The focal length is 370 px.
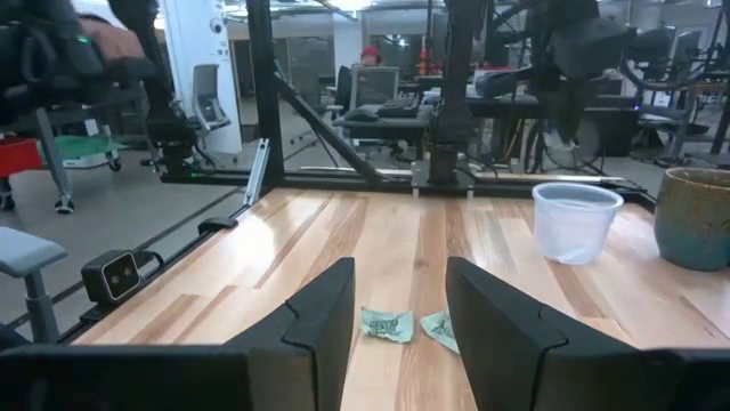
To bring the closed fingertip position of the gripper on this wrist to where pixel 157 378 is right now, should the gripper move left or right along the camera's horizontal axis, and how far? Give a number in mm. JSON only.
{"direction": "left", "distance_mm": 31}

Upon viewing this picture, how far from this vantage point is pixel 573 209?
0.454 meters

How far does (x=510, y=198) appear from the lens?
73.3 centimetres

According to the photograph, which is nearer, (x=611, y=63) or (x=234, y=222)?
(x=611, y=63)

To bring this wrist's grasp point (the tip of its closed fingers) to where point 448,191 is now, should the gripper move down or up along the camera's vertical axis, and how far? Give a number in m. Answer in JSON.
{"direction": "up", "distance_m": 0.050}

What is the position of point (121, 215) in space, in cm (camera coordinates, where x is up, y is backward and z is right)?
(-6.5, -293.1, -194.0)

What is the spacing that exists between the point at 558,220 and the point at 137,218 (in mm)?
3150

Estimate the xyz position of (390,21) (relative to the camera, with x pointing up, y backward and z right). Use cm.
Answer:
(184.5, -366.8, 25.4)

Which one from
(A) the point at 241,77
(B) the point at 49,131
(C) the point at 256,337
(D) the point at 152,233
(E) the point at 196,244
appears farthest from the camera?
(A) the point at 241,77

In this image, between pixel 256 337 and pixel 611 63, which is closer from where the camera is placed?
pixel 256 337

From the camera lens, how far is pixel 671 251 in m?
0.484

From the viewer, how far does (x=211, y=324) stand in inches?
15.08

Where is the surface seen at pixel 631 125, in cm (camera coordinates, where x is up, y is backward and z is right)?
(76.7, -343.6, 249.1)

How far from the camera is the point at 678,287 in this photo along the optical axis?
438mm

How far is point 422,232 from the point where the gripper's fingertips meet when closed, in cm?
48.9

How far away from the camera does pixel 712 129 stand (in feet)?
11.704

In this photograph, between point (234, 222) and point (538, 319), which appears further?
point (234, 222)

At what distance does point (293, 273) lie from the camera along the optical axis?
0.477 meters

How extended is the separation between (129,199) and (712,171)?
3.825 meters

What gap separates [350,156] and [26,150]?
340.6cm

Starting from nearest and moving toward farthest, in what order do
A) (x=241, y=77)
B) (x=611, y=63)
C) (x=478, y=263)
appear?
(x=611, y=63)
(x=478, y=263)
(x=241, y=77)

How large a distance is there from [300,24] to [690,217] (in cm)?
400.0

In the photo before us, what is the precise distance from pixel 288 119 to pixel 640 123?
3925 mm

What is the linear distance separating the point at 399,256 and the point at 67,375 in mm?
490

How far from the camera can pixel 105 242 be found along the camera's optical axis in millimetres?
2468

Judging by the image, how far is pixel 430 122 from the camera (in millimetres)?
718

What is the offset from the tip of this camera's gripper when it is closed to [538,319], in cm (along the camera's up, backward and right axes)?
(-0.2, 4.1, 2.2)
